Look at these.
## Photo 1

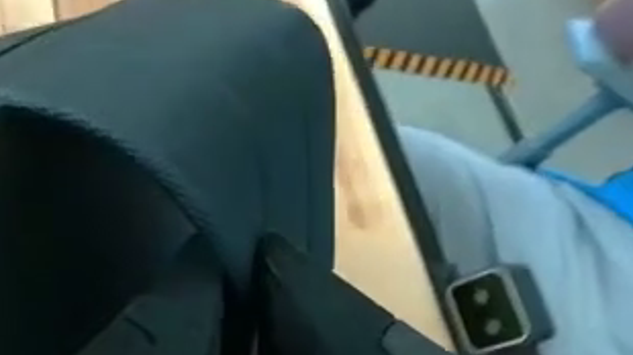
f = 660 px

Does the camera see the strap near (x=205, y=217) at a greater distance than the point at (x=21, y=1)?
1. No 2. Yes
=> 1
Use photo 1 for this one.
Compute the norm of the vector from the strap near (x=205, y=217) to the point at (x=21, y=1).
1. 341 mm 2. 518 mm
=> 1
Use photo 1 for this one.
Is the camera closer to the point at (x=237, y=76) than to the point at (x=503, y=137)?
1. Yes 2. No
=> 1
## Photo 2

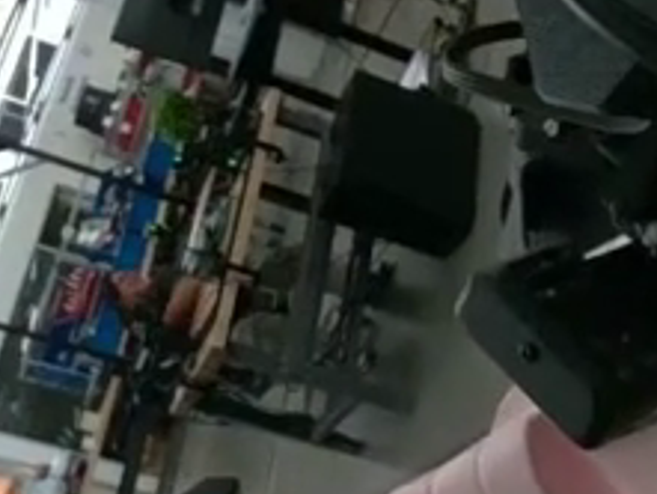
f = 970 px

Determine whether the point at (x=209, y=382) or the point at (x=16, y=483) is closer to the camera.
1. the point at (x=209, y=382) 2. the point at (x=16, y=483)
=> 1
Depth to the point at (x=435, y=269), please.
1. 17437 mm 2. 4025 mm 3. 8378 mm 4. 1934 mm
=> 2
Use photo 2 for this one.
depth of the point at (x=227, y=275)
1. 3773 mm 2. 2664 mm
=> 1
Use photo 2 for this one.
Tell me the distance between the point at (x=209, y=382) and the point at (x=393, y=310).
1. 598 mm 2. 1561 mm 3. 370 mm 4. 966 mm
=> 4
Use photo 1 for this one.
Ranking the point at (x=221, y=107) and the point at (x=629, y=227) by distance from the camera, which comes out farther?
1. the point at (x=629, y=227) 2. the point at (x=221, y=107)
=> 1
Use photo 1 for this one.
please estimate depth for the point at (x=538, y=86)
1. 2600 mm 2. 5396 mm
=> 1
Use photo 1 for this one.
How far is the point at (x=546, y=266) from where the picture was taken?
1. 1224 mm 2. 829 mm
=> 2
